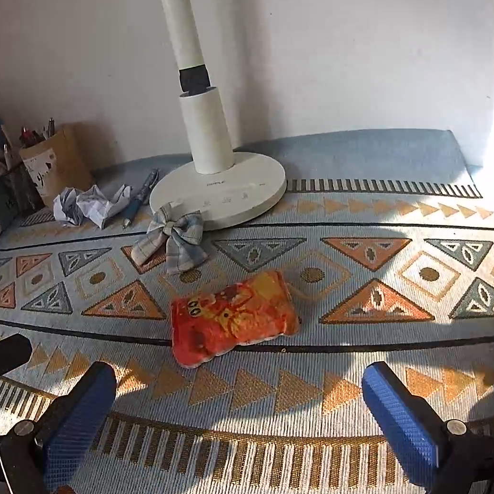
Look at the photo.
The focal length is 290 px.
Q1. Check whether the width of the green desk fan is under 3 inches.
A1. I can't find the green desk fan in this picture.

